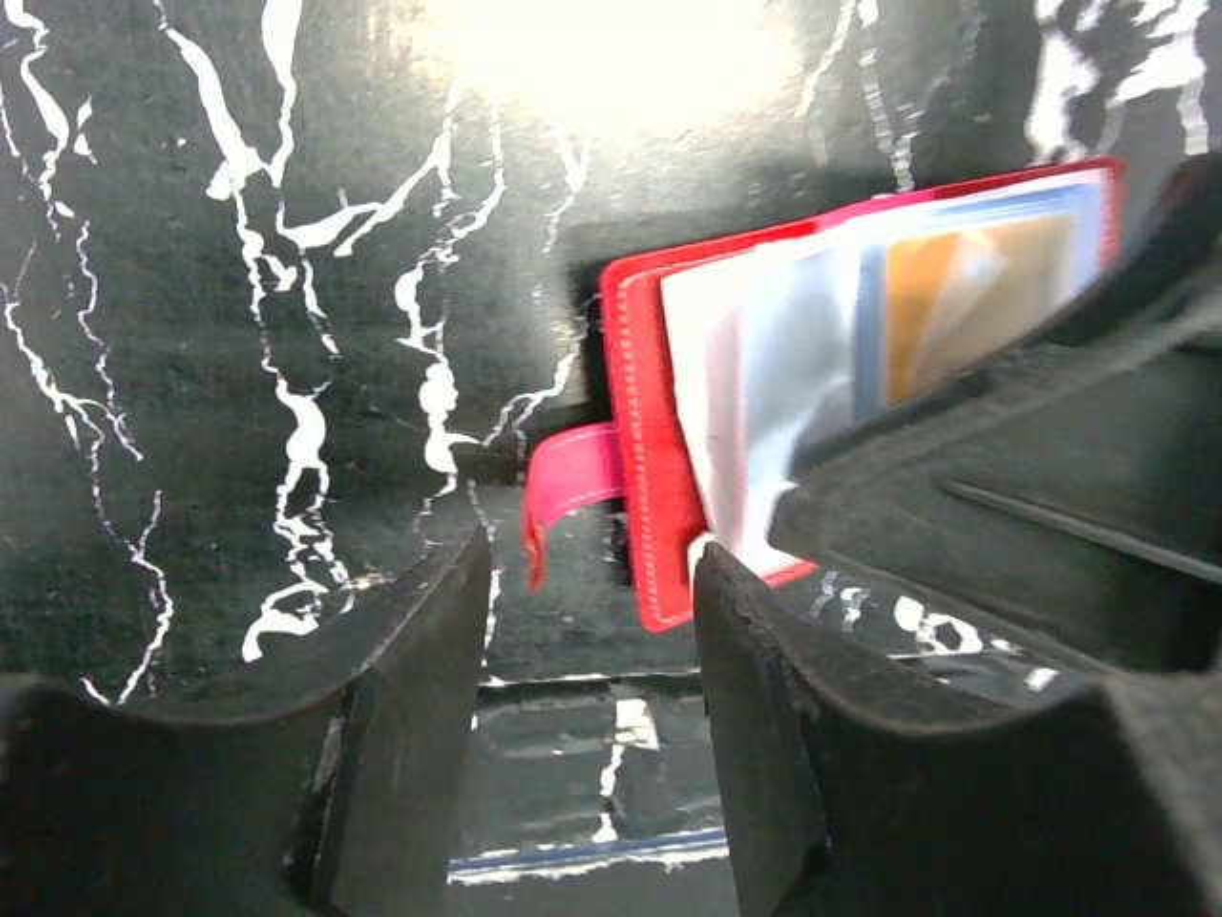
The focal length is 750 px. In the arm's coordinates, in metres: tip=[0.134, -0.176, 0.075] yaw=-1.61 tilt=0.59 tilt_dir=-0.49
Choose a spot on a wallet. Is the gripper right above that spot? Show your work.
Wallet: pixel (760, 342)
Going straight down, the gripper lands at: (533, 466)
Error right in the image ≈ 0.057 m
Error up in the image ≈ 0.032 m
Image right, in the arm's axes = (cos(yaw), sin(yaw)) = (cos(-1.61), sin(-1.61)) = (-0.039, -0.999)
Image up, in the arm's axes = (-sin(yaw), cos(yaw)) = (0.999, -0.039)
Move = error right × image right + error up × image up = 0.057 × (-0.039, -0.999) + 0.032 × (0.999, -0.039) = (0.030, -0.058) m
Target = tip + move = (0.134, -0.176) + (0.030, -0.058) = (0.164, -0.234) m
Length of the move = √(0.030² + (-0.058)²) = 0.065 m
Lined up (within 0.02 m)? 0.065 ≥ 0.02, so no
